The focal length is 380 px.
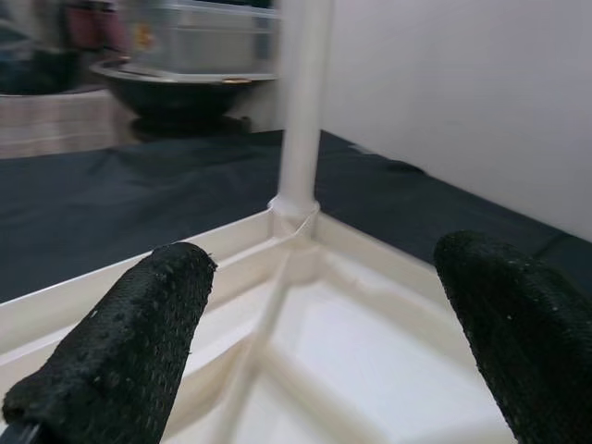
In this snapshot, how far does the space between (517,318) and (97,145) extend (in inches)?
45.30

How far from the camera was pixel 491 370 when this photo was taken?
3.08 inches

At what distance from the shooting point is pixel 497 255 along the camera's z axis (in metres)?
0.08

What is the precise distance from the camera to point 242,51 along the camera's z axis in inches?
33.53

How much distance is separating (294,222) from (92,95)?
0.86m

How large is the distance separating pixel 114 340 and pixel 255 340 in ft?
0.72

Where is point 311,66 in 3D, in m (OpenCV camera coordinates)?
(0.012, -0.149, 0.361)

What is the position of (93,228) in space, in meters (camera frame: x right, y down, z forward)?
(-0.219, 0.009, 0.401)

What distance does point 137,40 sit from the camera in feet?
2.79

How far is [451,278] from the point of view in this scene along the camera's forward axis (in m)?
0.09

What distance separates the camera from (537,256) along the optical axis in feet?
1.48

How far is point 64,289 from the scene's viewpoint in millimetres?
271

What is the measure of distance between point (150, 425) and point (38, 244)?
378 millimetres

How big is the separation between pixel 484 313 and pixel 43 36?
115.6 centimetres

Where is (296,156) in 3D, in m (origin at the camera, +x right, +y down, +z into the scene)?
(-0.003, -0.067, 0.393)

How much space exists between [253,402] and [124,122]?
102.0 cm

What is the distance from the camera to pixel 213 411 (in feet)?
0.72

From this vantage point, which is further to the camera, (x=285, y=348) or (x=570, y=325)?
(x=285, y=348)

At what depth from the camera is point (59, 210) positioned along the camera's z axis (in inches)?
16.93

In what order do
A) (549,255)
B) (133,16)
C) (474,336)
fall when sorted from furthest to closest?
(133,16), (549,255), (474,336)

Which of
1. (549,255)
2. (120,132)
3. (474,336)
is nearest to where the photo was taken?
(474,336)

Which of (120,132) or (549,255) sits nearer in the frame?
(549,255)

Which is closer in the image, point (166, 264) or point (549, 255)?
point (166, 264)
